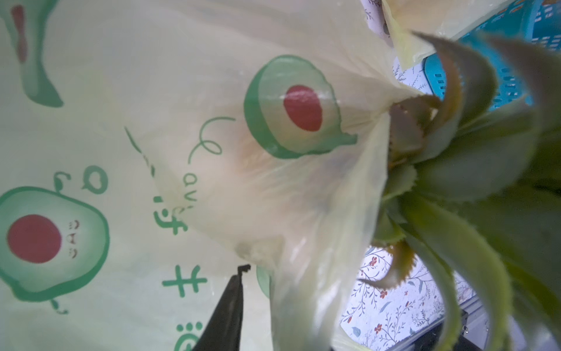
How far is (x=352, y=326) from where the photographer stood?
0.295m

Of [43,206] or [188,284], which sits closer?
[43,206]

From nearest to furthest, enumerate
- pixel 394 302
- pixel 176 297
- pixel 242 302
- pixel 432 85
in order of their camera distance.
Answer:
pixel 242 302
pixel 176 297
pixel 432 85
pixel 394 302

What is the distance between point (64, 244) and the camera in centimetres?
14.0

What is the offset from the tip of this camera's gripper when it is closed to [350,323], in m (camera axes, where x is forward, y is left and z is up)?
(0.196, -0.125, -0.158)

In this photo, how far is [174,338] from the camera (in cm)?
18.2

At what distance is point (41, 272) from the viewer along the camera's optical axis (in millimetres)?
138

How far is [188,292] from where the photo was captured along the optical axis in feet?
0.583

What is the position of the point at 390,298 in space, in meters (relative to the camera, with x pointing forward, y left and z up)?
(0.324, -0.206, -0.193)

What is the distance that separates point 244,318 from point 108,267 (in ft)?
0.449

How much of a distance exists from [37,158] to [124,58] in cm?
8.5

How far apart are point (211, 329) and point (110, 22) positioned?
0.180 metres

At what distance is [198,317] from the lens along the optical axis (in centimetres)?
18.6

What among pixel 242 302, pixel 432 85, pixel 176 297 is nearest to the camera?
pixel 242 302

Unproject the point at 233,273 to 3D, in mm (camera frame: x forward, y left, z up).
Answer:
(193, 33, -92)

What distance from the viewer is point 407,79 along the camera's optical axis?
10.36 inches

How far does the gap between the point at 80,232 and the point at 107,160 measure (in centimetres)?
5.2

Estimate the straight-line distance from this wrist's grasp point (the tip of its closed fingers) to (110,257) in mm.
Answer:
135

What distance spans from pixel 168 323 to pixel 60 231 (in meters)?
0.113

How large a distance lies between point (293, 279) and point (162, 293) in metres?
0.143

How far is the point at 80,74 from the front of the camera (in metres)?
0.131

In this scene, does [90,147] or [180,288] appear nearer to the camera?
[90,147]

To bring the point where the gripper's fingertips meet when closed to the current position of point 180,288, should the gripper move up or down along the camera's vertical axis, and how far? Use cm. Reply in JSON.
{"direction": "down", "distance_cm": 4.5}

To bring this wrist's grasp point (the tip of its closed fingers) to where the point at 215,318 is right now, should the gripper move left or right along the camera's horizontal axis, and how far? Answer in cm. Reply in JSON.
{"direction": "left", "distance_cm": 1.8}

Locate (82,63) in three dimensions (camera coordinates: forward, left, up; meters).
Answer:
(0.130, 0.122, 0.069)

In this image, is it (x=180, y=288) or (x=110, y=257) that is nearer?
(x=110, y=257)

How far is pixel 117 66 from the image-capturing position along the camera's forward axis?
0.137 meters
